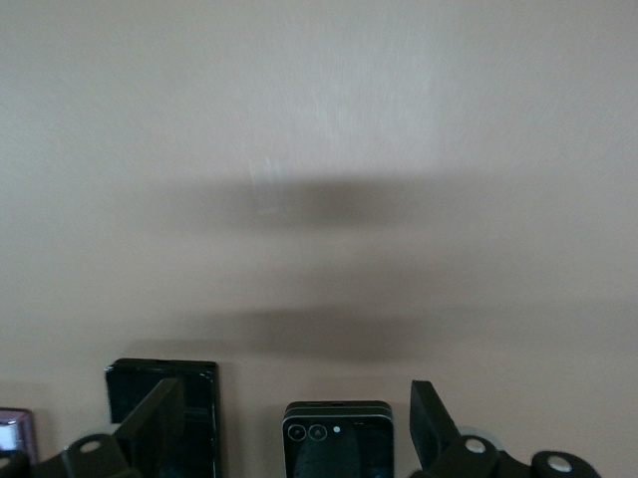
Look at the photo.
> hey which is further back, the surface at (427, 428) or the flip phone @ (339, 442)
The flip phone @ (339, 442), I'd say.
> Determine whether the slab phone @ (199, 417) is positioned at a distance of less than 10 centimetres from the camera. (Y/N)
N.
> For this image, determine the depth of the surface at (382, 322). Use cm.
That's 24.3 centimetres.
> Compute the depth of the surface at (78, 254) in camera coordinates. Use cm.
24.1 centimetres or so.
